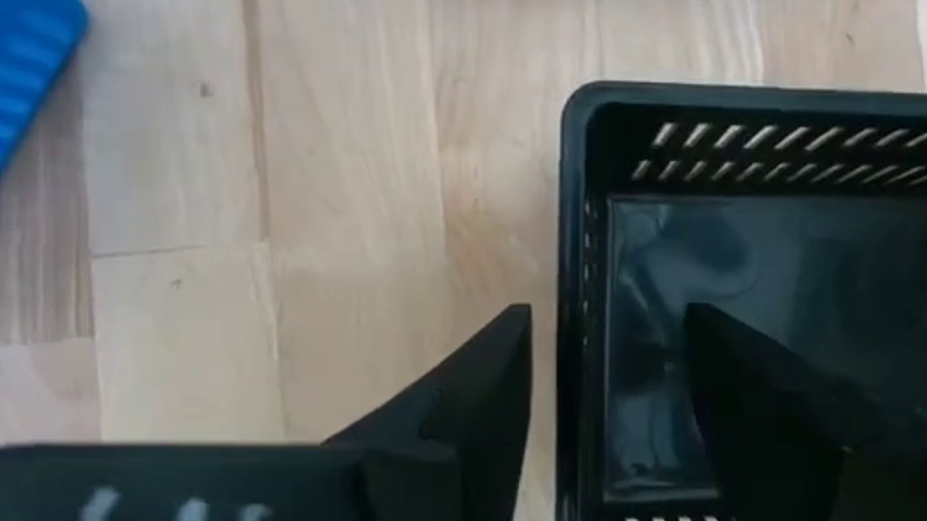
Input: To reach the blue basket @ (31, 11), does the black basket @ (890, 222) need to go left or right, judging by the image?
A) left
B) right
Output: A)
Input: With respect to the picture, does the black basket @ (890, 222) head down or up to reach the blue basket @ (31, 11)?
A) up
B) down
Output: A)
